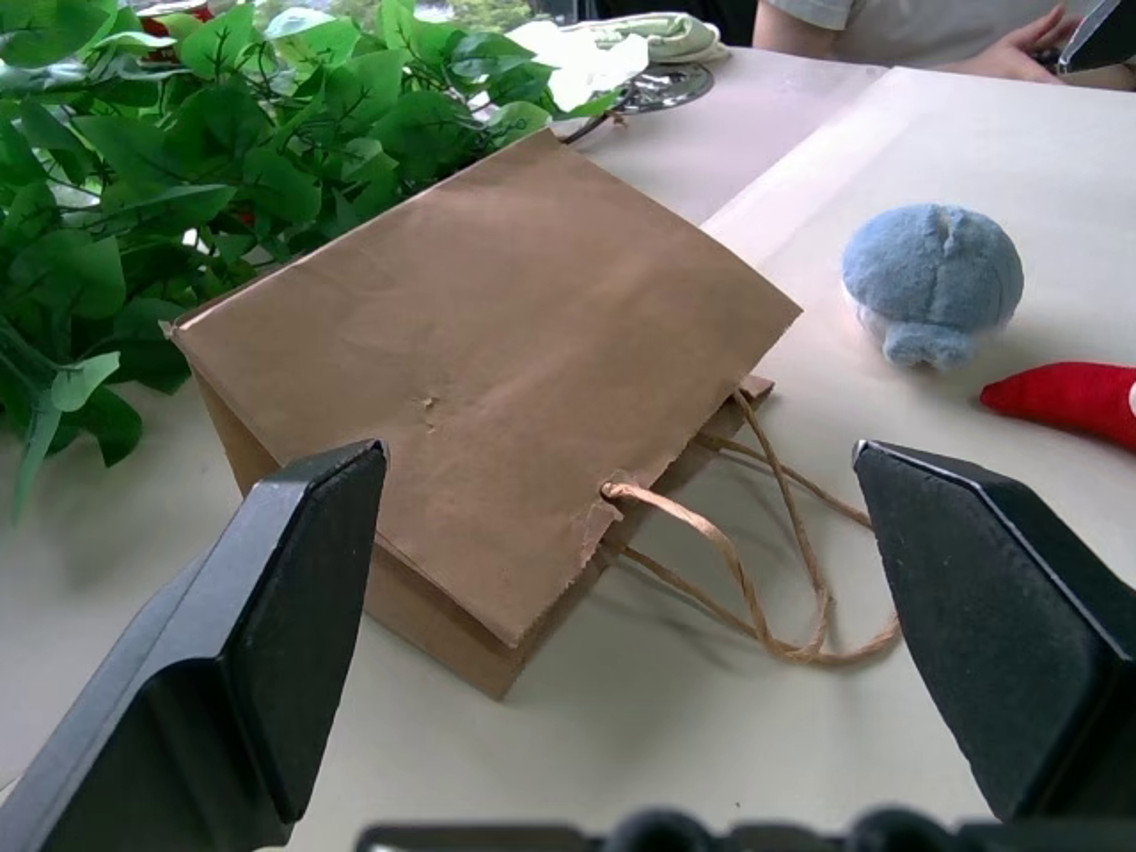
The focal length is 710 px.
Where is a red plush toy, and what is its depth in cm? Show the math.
Position in the image: (1078, 398)
Edges: (1056, 426), (1074, 363)
Span in pixels = sqrt((1074 - 1056)^2 + (426 - 363)^2) = 66 px
Actual span: about 2.8 cm
Depth = focal length * actual span / span in pixels = 710 * 2.8 / 66 = 30.1 cm
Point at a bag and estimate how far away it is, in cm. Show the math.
Position in the image: (526, 327)
Edges: (320, 250), (634, 500)
Span in pixels = sqrt((634 - 320)^2 + (500 - 250)^2) = 401 px
Actual span: about 14.6 cm
Depth = focal length * actual span / span in pixels = 710 * 14.6 / 401 = 25.9 cm
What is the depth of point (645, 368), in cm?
26.7
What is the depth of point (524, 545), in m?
0.219
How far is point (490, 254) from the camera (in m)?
0.280
